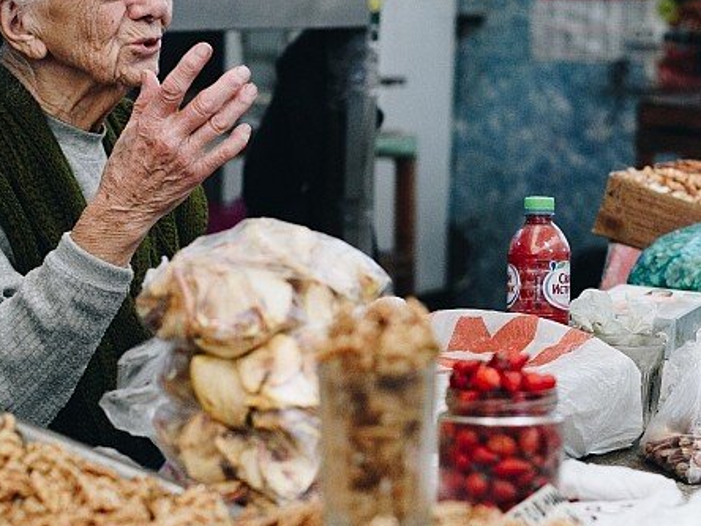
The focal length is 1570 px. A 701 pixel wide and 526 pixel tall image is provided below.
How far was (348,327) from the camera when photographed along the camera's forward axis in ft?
5.17

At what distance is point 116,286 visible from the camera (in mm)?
2204

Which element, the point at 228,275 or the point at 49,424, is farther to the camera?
the point at 49,424

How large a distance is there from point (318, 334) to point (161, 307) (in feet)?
0.64

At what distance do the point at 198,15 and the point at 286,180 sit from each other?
3.93ft

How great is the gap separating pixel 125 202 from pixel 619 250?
6.45ft

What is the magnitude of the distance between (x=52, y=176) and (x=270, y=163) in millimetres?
2539

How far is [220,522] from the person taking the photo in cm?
171

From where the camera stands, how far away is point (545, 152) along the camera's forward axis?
320 inches

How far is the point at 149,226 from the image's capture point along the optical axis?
7.33 ft

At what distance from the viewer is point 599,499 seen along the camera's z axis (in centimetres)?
201

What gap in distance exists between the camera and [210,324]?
1.83 meters

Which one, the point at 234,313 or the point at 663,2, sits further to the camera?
the point at 663,2

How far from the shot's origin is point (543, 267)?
268 centimetres

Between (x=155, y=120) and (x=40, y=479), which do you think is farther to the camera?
(x=155, y=120)

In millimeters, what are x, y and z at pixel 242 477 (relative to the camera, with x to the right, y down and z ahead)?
(-127, 254, 1863)

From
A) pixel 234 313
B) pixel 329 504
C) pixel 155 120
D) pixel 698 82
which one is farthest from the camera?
pixel 698 82

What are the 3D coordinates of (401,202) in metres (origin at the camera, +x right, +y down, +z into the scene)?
(0.24, -0.28, 7.41)

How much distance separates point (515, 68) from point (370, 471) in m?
6.79

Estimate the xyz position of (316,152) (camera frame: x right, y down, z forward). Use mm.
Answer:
(-103, -340, 4864)

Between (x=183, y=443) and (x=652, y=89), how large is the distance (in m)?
6.20

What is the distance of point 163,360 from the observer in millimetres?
1918

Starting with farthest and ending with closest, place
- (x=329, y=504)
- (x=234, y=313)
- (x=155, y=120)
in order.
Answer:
1. (x=155, y=120)
2. (x=234, y=313)
3. (x=329, y=504)
